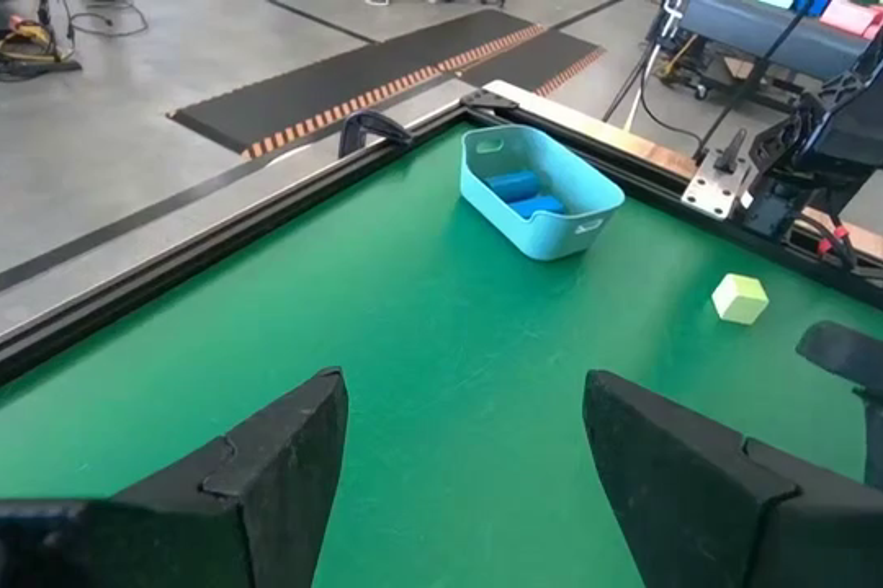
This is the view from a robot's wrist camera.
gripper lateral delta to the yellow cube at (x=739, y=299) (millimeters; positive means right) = 268
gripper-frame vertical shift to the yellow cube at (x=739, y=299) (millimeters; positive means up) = -103
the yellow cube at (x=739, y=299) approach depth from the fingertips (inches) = 13.2
